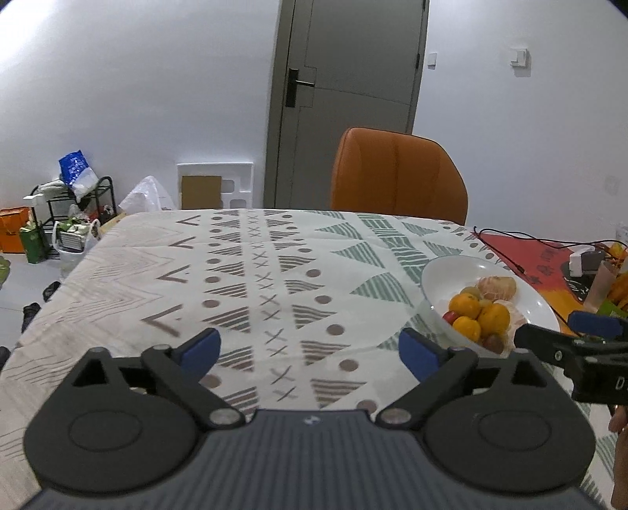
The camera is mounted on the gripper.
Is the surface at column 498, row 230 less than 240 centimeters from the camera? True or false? True
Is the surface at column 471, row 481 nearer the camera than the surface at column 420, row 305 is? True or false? True
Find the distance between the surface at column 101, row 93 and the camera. Roughly 119.9 centimeters
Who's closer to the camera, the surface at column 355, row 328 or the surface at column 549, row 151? The surface at column 355, row 328
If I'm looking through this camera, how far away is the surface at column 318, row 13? Roughly 121.0 centimeters
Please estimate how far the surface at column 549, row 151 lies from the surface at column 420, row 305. Roughly 92.0 centimeters
